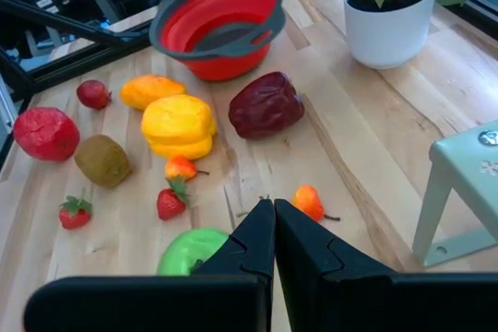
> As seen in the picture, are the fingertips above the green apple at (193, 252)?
yes
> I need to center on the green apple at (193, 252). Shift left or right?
left
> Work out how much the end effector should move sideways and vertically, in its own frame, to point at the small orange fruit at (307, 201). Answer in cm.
4.1 to the right, then 7.1 down
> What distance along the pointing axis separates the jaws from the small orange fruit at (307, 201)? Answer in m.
0.147
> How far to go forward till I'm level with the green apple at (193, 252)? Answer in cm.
9.6
